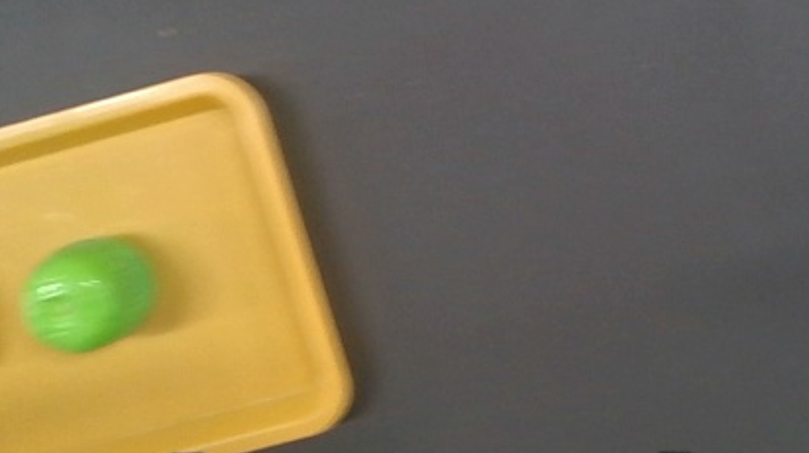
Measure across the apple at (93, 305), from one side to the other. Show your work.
Actual span ≈ 6.9 cm
Opposite edges: (70, 246), (108, 343)
Span in pixels = √((108 − 70)² + (343 − 246)²) = 104 px
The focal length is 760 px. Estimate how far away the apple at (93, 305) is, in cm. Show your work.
Depth = focal length × actual span / span in pixels = 760 × 6.9 / 104 = 50.4 cm
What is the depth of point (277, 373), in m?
0.565
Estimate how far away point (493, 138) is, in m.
0.538
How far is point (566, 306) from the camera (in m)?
0.561
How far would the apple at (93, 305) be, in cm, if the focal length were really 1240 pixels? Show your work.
Depth = focal length × actual span / span in pixels = 1240 × 6.9 / 104 = 82.3 cm
